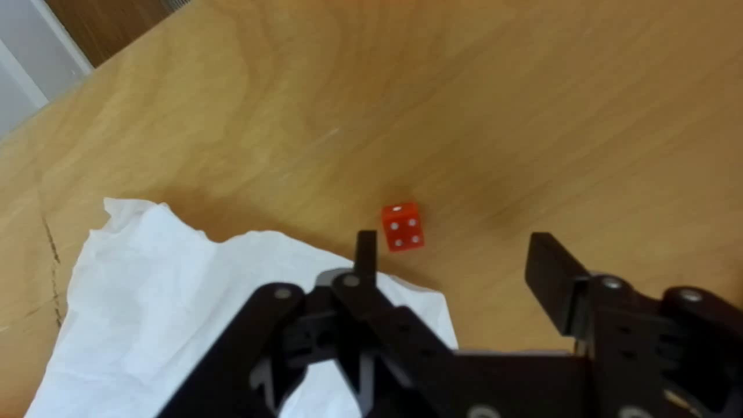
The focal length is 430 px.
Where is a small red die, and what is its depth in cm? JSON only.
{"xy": [401, 216], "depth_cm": 16.8}
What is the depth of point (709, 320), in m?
0.104
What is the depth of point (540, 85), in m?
0.164
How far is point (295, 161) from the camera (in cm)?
17.5
